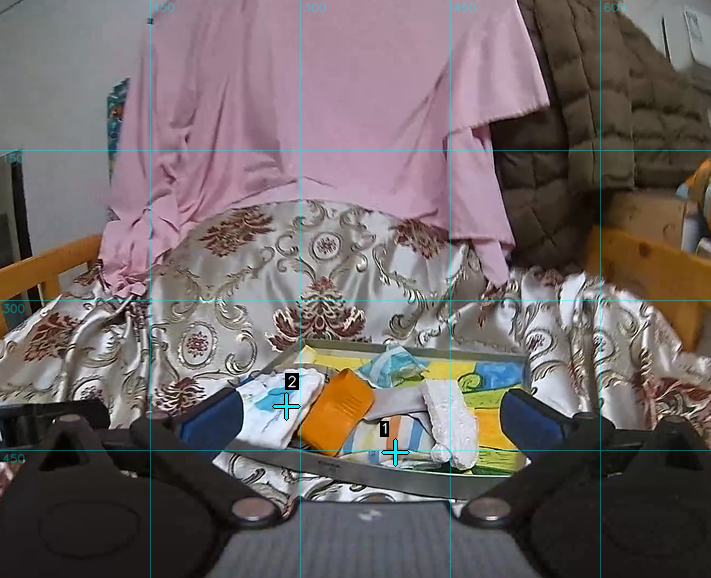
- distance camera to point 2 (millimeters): 403
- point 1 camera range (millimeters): 366
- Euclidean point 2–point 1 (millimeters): 121
